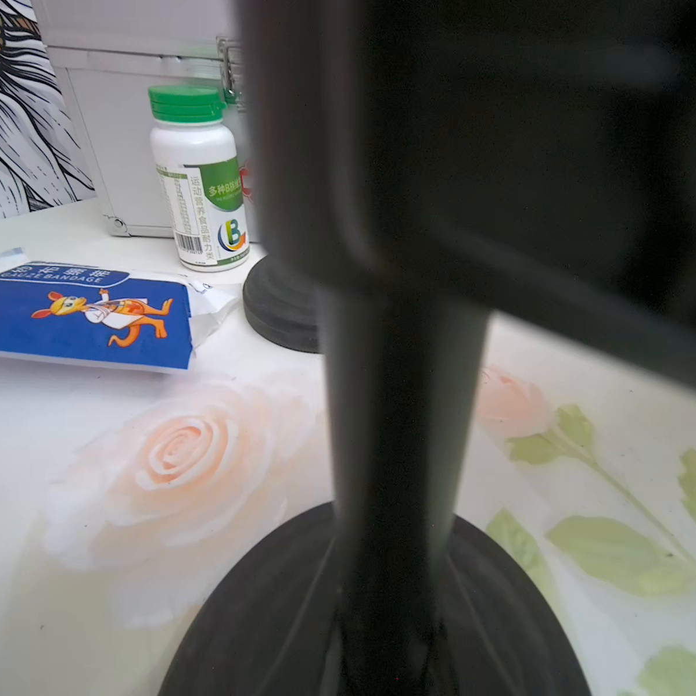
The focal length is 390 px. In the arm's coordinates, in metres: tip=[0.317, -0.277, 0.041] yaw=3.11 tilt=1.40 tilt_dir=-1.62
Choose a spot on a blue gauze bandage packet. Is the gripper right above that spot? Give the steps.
Blue gauze bandage packet: at (1, 305)
Spot straight below the gripper: (378, 634)
Gap right in the image ≈ -0.181 m
Gap up in the image ≈ 0.107 m
Image right, in the arm's axes = (cos(yaw), sin(yaw)) = (cos(3.11), sin(3.11)) = (-1.000, 0.032)
Image up, in the arm's axes = (-sin(yaw), cos(yaw)) = (-0.032, -1.000)
Move = gap right × image right + gap up × image up = -0.181 × (-1.000, 0.032) + 0.107 × (-0.032, -1.000) = (0.178, -0.113) m
Target = tip + move = (0.317, -0.277) + (0.178, -0.113) = (0.495, -0.390) m
Length of the move = √(0.178² + (-0.113)²) = 0.211 m
Lined up (within 0.02 m)? 0.211 ≥ 0.02, so no
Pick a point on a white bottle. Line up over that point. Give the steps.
White bottle: at (190, 140)
Spot straight below the gripper: (378, 634)
Gap right in the image ≈ -0.128 m
Gap up in the image ≈ 0.217 m
Image right, in the arm's axes = (cos(yaw), sin(yaw)) = (cos(3.11), sin(3.11)) = (-1.000, 0.032)
Image up, in the arm's axes = (-sin(yaw), cos(yaw)) = (-0.032, -1.000)
Move = gap right × image right + gap up × image up = -0.128 × (-1.000, 0.032) + 0.217 × (-0.032, -1.000) = (0.121, -0.221) m
Target = tip + move = (0.317, -0.277) + (0.121, -0.221) = (0.438, -0.498) m
Length of the move = √(0.121² + (-0.221)²) = 0.252 m
Lined up to begin with (within 0.02 m)? 0.252 ≥ 0.02, so no
